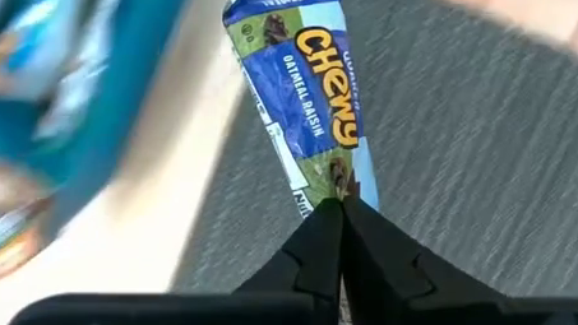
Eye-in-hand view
> How far does the spot at x=3, y=29 lie from the point of view of this shot?
A: 104.1 cm
B: 58.0 cm
C: 18.0 cm
D: 32.4 cm
C
> How far is the spot at x=454, y=212 to the blue granola bar at x=300, y=84?
A: 8.1 cm
B: 40.4 cm
C: 23.6 cm
D: 13.8 cm
D
> The spot at x=216, y=69 vs the blue granola bar at x=300, y=84: how much deeper into the scene is the first?
A: 19.0 cm
B: 9.0 cm
B
> Is the spot at x=308, y=236 more than 10 cm from where the picture was taken?
A: Yes
B: No
B
> Which has more distance from the camera: the spot at x=509, y=310 or the spot at x=565, y=204?
A: the spot at x=509, y=310
B: the spot at x=565, y=204
B
